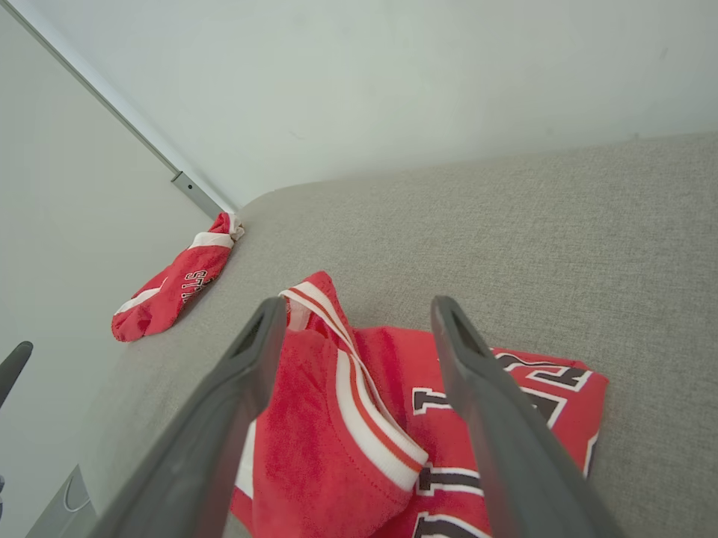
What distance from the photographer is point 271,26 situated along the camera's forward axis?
521 millimetres

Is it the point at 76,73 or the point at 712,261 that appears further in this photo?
the point at 76,73

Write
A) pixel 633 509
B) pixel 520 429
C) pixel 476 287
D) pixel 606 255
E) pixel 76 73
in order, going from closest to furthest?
pixel 520 429
pixel 633 509
pixel 606 255
pixel 476 287
pixel 76 73

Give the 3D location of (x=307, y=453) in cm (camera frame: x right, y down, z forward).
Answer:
(-2.1, 7.7, 15.3)

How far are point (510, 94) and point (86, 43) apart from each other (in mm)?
922

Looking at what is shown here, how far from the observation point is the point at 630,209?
223mm

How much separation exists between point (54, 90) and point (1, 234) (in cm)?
35.1

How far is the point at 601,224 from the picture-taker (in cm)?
22.6

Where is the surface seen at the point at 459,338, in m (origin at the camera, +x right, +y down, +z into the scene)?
(0.025, 0.017, 0.090)

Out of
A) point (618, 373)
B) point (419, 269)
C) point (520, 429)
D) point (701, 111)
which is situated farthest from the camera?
point (701, 111)

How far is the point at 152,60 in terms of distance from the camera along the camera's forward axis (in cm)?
73.2

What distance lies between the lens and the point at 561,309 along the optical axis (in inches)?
7.90

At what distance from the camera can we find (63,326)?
89.6cm

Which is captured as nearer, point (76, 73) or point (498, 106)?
point (498, 106)

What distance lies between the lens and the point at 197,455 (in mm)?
61

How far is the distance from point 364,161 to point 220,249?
0.996ft

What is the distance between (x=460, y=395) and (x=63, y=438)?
3.965ft

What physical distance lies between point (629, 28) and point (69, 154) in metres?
1.088

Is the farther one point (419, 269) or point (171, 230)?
point (171, 230)

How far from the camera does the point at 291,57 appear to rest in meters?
0.548

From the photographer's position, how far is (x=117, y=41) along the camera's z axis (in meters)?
0.738

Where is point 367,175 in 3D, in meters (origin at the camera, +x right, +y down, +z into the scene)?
(0.016, -0.172, 0.674)

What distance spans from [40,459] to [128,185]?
0.720 m
